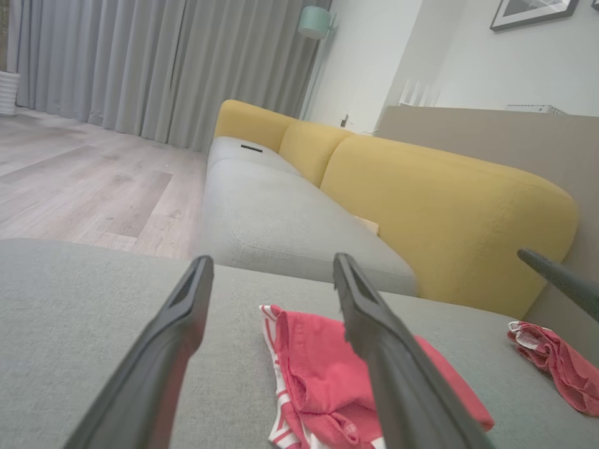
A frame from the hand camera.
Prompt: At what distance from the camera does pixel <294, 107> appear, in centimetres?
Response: 380.2

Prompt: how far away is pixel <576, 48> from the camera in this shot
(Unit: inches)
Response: 49.9

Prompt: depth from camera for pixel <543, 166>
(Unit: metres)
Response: 1.002

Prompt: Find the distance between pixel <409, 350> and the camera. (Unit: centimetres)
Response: 7.0

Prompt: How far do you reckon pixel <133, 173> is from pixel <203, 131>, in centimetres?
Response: 173.9

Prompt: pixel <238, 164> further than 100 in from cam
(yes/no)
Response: No.

